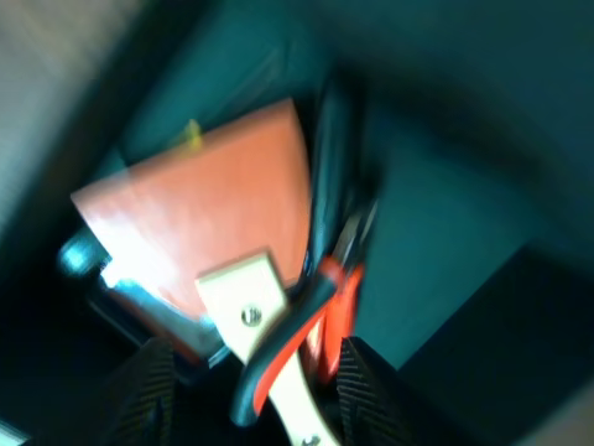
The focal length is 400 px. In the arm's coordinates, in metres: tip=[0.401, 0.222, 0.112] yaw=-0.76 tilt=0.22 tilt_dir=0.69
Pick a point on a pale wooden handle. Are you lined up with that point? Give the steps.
Pale wooden handle: pixel (240, 289)
Where the gripper would land: (250, 262)
Error right in the picture ≈ -0.005 m
Error up in the picture ≈ -0.013 m
Picture right, in the arm's axes = (cos(yaw), sin(yaw)) = (cos(-0.76), sin(-0.76)) = (0.725, -0.689)
Picture up, in the arm's axes = (-sin(yaw), cos(yaw)) = (0.689, 0.725)
Move = error right × picture right + error up × picture up = -0.005 × (0.725, -0.689) + (-0.013) × (0.689, 0.725) = (-0.013, -0.006) m
Target = tip + move = (0.401, 0.222) + (-0.013, -0.006) = (0.388, 0.216) m
Distance to move = √((-0.013)² + (-0.006)²) = 0.014 m
Lined up (within 0.02 m)? 0.014 < 0.02, so yes
